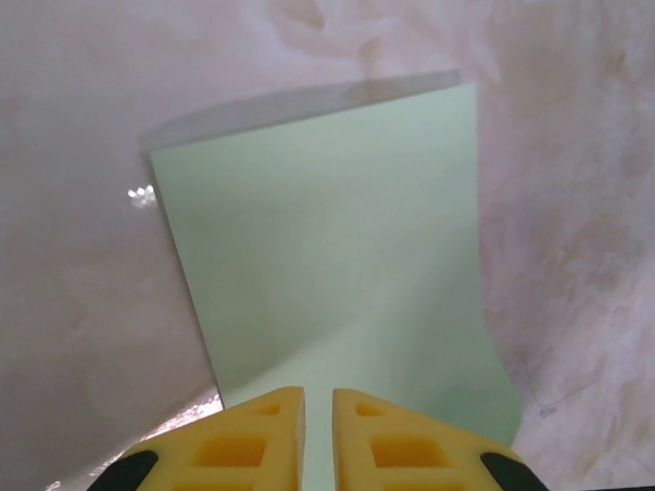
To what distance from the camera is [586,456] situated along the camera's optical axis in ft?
0.716

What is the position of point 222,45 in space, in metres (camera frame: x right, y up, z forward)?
(-0.023, 0.043, 0.092)

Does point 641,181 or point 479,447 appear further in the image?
point 641,181

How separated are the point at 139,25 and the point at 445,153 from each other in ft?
0.297

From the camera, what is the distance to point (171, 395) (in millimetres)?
96

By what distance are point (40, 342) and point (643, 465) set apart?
332 mm

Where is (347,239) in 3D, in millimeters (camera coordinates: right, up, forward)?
(5, 2, 117)

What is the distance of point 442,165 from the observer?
0.133 meters

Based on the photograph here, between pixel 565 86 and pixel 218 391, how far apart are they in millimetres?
163

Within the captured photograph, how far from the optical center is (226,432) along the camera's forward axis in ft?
0.231

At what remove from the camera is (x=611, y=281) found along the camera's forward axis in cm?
20.7

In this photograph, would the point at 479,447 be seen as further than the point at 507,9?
No

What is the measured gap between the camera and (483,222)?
0.148 meters

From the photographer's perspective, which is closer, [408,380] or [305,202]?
[305,202]

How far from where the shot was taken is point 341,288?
0.117m

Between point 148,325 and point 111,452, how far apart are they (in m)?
0.029

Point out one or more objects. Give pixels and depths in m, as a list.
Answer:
- sheet (335,237): 0.115 m

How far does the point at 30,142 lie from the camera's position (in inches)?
2.96
